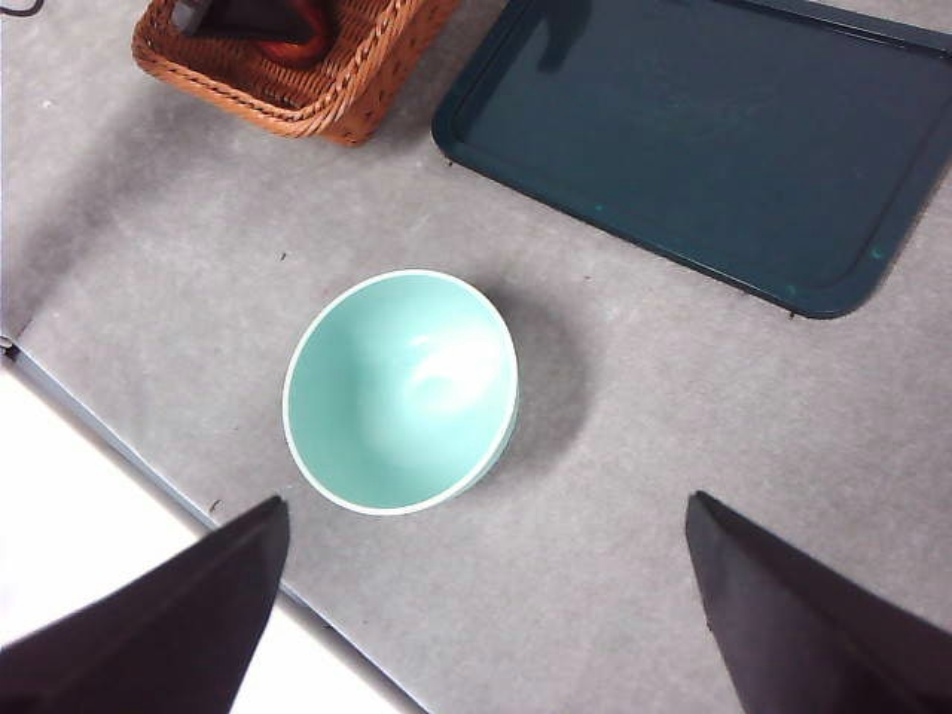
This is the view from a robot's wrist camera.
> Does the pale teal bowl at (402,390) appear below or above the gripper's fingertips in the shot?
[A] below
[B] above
B
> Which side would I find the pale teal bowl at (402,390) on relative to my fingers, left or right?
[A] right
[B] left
B
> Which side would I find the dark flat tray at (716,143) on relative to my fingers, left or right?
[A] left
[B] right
B
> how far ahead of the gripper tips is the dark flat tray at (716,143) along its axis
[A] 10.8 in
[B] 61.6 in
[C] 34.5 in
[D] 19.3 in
A
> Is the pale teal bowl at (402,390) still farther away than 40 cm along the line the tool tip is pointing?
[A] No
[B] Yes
A
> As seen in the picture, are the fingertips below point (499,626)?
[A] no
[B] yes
A
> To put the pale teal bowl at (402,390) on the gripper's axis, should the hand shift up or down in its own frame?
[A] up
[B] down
B
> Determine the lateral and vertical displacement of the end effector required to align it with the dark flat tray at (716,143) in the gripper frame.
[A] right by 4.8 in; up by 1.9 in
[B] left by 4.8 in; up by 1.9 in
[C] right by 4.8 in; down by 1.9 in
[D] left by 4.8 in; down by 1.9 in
A
